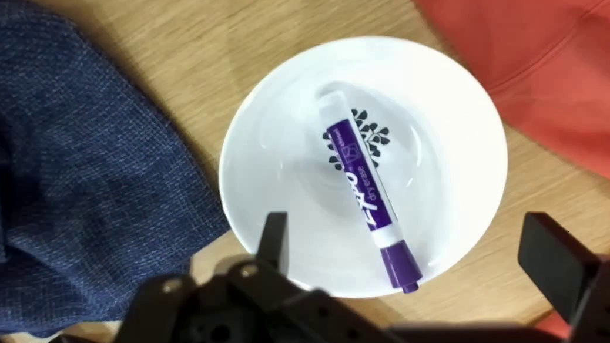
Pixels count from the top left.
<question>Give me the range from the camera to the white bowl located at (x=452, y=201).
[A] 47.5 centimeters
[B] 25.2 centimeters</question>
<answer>B</answer>
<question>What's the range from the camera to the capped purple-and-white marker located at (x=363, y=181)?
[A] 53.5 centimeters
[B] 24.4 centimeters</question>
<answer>B</answer>
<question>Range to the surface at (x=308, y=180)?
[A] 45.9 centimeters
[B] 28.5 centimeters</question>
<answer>B</answer>
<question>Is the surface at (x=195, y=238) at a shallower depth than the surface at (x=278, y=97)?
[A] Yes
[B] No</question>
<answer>B</answer>
